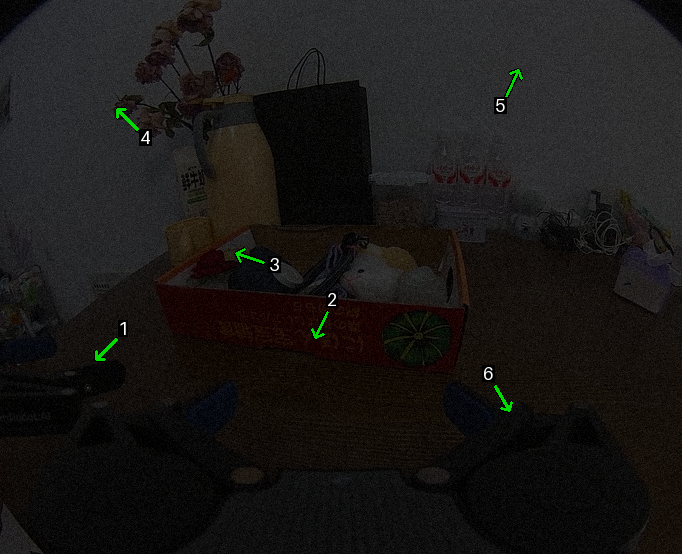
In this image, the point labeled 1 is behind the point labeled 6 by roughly 233 millimeters.
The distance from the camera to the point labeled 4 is 503 millimeters.
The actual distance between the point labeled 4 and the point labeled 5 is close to 944 millimeters.
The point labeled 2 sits 289 millimeters from the camera.
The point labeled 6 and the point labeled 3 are 351 millimeters apart.
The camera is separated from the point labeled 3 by 367 millimeters.
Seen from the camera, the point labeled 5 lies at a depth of 483 millimeters.
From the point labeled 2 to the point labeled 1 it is 295 millimeters.
